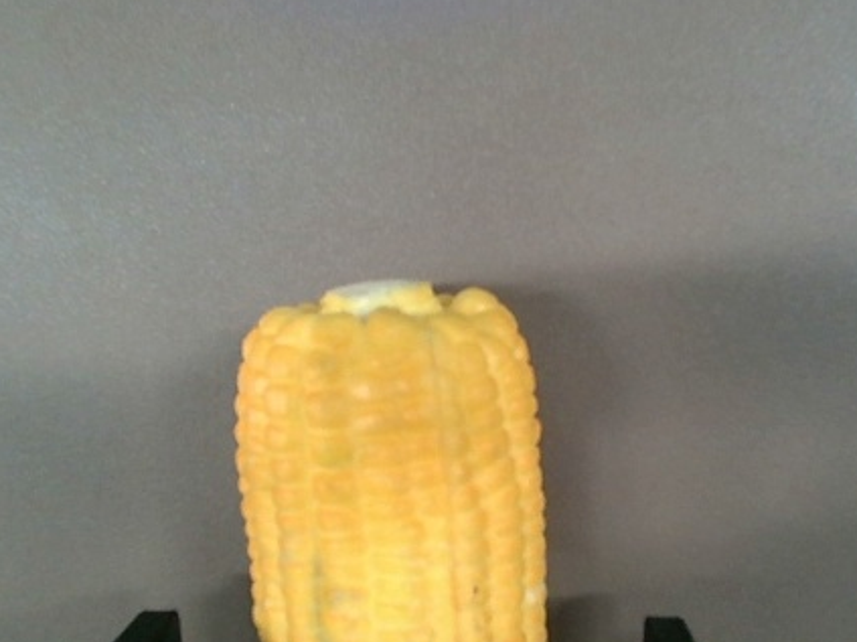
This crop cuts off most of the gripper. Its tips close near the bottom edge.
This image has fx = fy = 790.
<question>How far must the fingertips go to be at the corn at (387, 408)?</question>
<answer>Approximately 7.0 cm.</answer>
